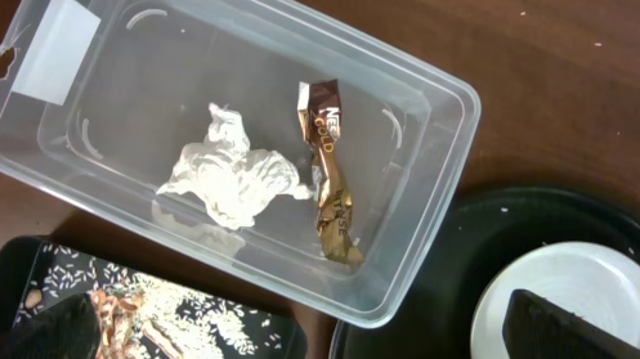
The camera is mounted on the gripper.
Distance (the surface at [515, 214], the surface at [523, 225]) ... 14 millimeters
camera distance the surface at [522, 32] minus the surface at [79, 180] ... 72 millimeters
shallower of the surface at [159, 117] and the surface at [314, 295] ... The surface at [314, 295]
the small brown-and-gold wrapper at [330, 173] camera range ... 358 millimeters
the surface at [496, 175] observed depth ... 403 millimeters
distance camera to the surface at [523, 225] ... 403 millimeters
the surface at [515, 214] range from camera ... 402 millimeters
